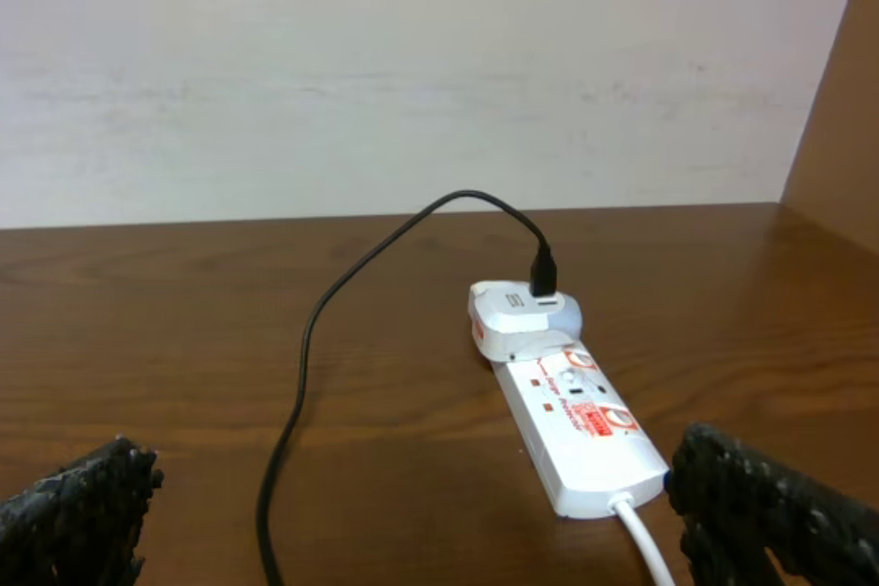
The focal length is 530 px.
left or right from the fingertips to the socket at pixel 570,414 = right
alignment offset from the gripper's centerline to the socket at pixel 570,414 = 10.2 centimeters right, then 12.2 centimeters down
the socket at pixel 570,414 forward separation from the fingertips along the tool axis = 17.9 centimeters
